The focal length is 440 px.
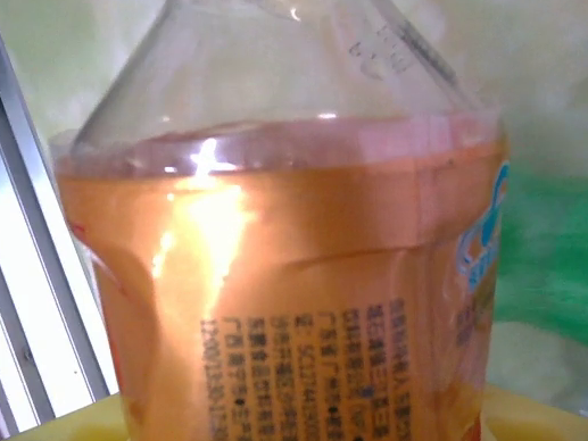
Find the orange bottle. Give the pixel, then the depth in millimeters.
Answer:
[301,324], 54 millimeters

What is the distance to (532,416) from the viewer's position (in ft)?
0.219

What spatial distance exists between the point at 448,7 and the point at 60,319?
8.98 inches

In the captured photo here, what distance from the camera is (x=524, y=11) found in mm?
191

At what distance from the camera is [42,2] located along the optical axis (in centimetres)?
21.1

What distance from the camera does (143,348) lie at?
0.190 feet

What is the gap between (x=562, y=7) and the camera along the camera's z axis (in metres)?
0.190

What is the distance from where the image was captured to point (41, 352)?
0.688 ft

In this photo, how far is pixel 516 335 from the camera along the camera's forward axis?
0.191m

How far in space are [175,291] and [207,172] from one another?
0.015m

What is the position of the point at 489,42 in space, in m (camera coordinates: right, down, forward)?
(0.086, -0.079, 0.192)

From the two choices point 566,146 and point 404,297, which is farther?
point 566,146

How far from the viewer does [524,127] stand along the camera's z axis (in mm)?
191

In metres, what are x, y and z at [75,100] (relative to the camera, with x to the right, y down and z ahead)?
(-0.102, -0.056, 0.209)

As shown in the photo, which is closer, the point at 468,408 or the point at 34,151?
the point at 468,408

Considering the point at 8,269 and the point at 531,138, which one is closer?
the point at 531,138

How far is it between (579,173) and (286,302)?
0.187 metres

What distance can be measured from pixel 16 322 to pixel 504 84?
250 mm
